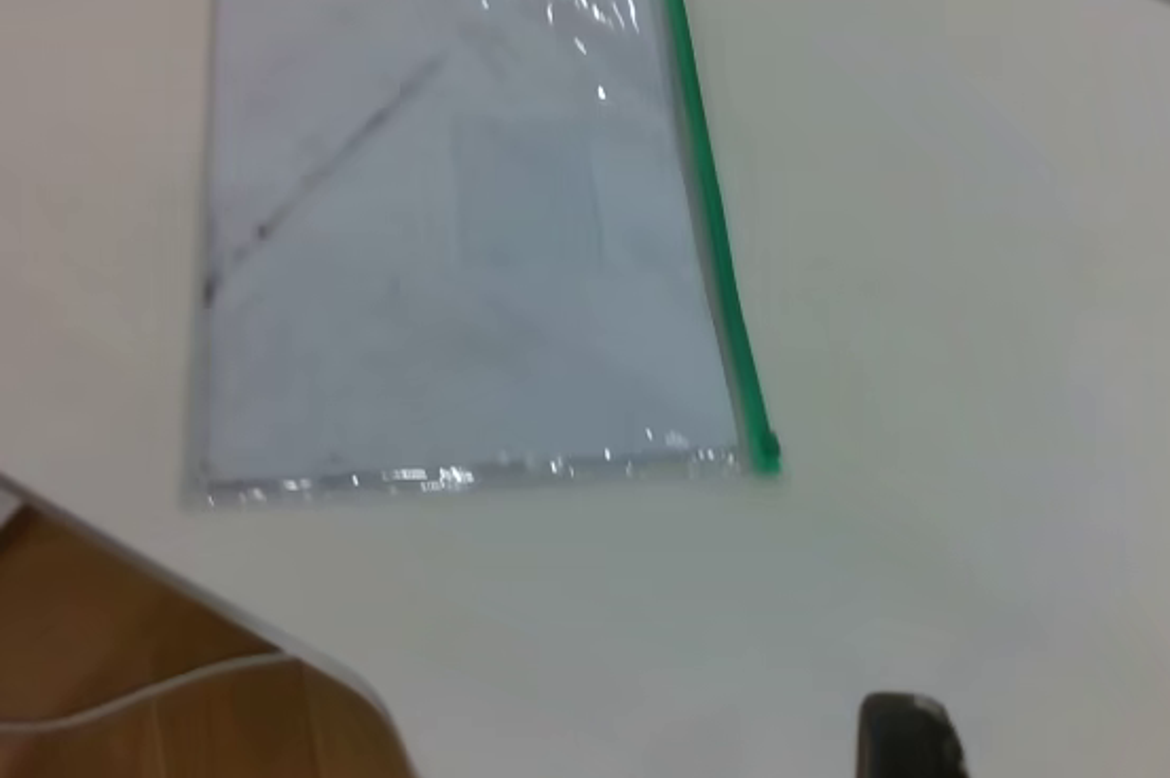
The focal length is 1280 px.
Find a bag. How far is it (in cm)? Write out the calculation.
Location: (455, 231)
Endpoints: (201, 222), (718, 196)
Size in pixels = √((718 - 201)² + (222 - 196)²) = 518 px
Real size ≈ 23.5 cm
Depth = focal length · real size / size in pixels = 1280 · 23.5 / 518 = 58.1 cm
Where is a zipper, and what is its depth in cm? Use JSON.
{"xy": [709, 231], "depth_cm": 60.3}
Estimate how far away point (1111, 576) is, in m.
0.535
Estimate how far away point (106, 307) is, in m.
0.543
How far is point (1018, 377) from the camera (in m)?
0.583
